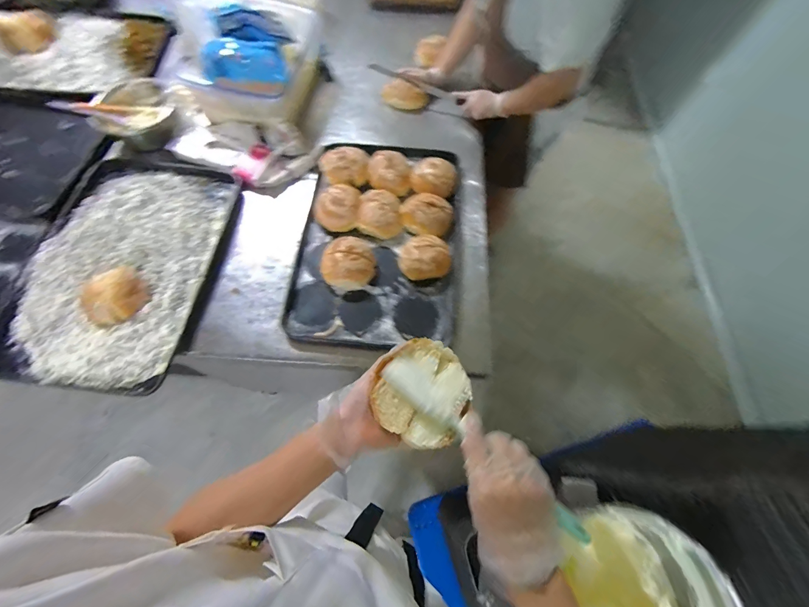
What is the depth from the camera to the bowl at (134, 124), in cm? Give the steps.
Opposite edges: (88, 118), (177, 117)
Real size across the line of sight ≈ 24.5 cm
Size in pixels = √((177 - 88)² + (118 - 117)²) = 89 px
Focal length ≈ 350 px
Distance = focal length × real size / size in pixels = 350 × 24.5 / 89 = 96.3 cm
